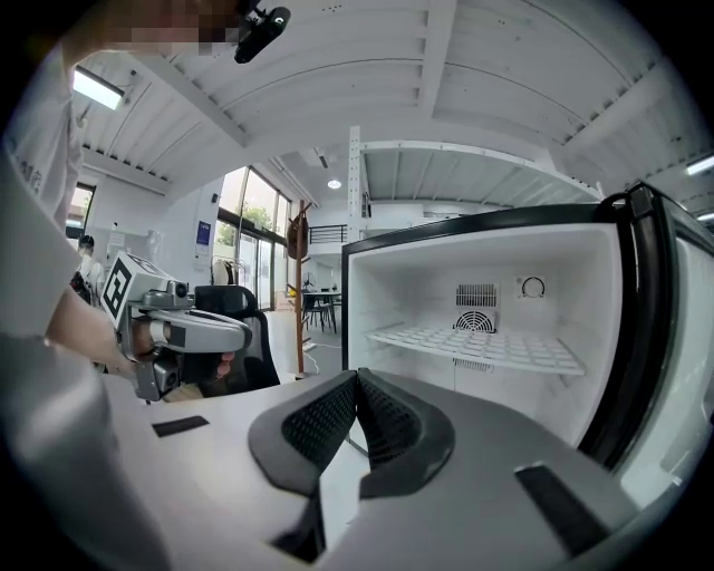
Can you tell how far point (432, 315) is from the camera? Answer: 401 millimetres
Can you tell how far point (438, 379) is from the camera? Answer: 381 millimetres
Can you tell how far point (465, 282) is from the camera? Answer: 346 millimetres
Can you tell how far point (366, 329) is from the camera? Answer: 339 millimetres
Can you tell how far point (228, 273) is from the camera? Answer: 3011 millimetres
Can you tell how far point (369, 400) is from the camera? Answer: 90 millimetres
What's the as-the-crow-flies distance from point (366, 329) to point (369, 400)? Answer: 250 millimetres
